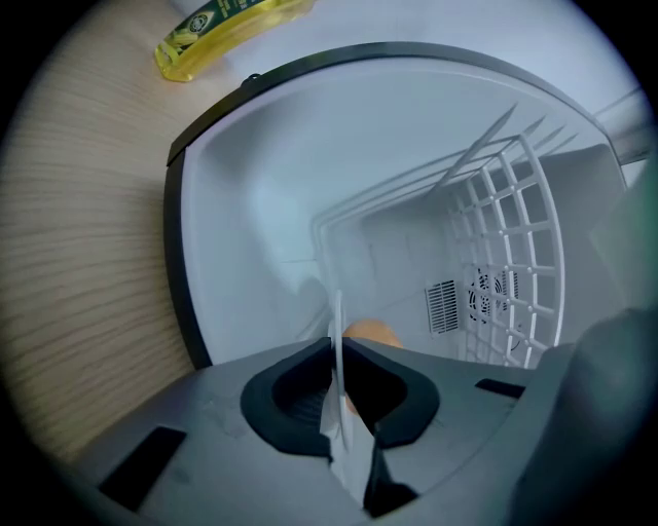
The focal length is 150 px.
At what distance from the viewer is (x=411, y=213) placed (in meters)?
0.218

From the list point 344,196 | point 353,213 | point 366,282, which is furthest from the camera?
point 366,282

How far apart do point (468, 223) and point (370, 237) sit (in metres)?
0.136

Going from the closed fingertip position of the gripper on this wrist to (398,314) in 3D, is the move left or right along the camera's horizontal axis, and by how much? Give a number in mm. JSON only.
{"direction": "right", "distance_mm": 98}

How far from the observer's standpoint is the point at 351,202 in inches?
6.38

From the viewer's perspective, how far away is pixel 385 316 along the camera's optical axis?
0.230 m

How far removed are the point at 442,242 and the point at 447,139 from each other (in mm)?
181

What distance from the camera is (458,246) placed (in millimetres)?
193

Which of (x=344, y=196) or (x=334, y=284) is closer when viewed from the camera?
(x=344, y=196)

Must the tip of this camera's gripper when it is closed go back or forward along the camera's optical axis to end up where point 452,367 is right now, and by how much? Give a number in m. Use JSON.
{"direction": "back", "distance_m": 0.057}

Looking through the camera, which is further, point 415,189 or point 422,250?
point 422,250

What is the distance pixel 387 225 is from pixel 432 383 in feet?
0.699

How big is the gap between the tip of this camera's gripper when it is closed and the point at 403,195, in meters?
0.162

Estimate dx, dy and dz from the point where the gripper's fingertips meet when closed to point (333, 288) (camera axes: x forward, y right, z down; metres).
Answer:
(0.125, -0.004, -0.014)

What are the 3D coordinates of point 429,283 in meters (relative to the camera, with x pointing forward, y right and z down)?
(0.217, 0.153, 0.032)

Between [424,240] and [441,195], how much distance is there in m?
0.073

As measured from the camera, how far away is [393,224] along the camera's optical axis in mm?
225

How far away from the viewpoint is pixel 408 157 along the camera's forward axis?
0.092 meters

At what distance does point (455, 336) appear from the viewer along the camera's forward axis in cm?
20.8

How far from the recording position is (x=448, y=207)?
194mm

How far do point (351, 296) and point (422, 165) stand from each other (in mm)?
193

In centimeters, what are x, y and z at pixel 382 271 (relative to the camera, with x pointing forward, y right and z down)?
(23.0, 7.9, 1.4)

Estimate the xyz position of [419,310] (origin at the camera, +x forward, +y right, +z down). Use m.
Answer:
(0.220, 0.141, 0.077)

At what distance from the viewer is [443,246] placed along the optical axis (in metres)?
0.212

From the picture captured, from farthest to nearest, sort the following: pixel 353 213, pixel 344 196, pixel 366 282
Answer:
1. pixel 366 282
2. pixel 353 213
3. pixel 344 196

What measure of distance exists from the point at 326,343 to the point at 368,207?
0.162 m

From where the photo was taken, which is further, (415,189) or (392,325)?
(392,325)
